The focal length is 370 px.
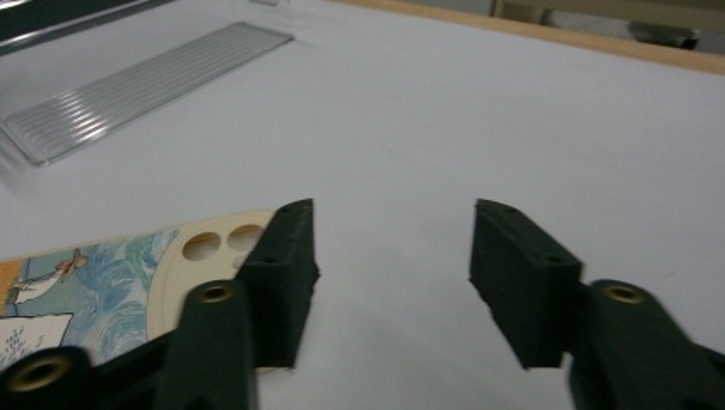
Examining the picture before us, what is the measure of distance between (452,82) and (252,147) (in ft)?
0.540

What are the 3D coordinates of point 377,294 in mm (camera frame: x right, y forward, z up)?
(7, 167, -40)

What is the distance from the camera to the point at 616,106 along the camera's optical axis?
0.261 meters

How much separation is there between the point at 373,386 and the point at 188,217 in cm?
13.5

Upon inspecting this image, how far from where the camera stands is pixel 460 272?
173mm

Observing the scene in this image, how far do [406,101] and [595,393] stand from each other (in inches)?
9.70

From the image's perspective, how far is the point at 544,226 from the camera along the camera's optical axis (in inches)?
7.46

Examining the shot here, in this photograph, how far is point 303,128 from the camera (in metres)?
0.262

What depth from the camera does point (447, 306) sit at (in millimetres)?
161

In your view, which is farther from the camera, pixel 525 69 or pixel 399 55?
pixel 399 55

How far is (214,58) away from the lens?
35.0 cm

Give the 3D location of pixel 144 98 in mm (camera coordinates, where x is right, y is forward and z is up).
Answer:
(-179, 305, 88)

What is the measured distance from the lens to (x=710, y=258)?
0.558 ft

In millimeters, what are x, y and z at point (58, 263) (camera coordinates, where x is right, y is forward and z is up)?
(-141, 172, -28)

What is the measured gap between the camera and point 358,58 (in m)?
0.338

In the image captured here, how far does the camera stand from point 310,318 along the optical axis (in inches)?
6.33

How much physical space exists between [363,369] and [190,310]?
0.097m

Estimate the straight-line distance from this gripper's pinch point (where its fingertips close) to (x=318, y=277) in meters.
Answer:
0.074

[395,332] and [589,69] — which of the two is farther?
[589,69]

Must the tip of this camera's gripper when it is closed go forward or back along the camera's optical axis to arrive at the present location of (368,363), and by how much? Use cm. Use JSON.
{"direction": "forward", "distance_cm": 3.3}

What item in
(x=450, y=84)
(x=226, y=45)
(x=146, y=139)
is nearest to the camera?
(x=146, y=139)

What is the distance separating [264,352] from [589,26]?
190.1 centimetres

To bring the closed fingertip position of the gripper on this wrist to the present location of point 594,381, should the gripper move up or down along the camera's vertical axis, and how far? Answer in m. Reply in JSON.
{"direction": "down", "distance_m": 0.023}

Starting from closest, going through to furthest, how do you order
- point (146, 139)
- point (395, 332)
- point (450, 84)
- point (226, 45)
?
1. point (395, 332)
2. point (146, 139)
3. point (450, 84)
4. point (226, 45)

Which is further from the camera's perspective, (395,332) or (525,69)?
(525,69)

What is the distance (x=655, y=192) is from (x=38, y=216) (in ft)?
1.145

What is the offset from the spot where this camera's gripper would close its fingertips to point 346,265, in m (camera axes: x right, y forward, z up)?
(-0.016, 0.067, -0.023)
